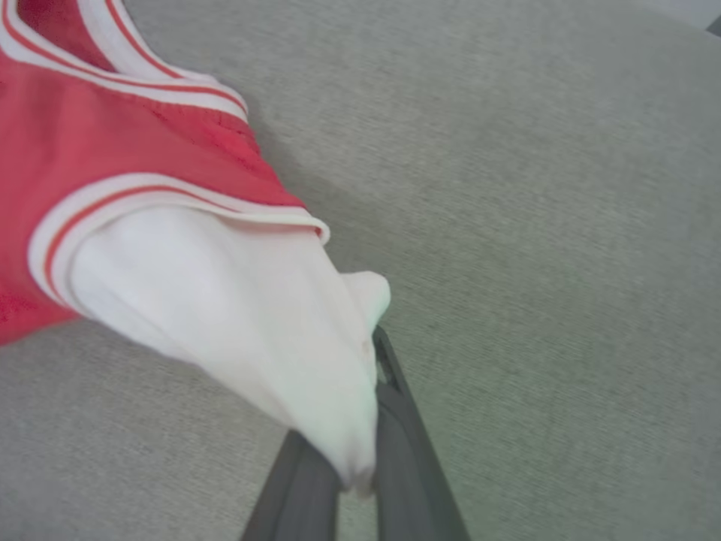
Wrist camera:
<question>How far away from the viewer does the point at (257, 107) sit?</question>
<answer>18.3 centimetres</answer>
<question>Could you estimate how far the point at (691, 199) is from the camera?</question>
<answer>18.2 centimetres</answer>
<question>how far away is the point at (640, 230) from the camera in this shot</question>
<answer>17.8 centimetres</answer>
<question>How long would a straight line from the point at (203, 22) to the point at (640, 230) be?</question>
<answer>24.6 centimetres</answer>
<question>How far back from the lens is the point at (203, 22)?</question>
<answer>19.3 centimetres</answer>
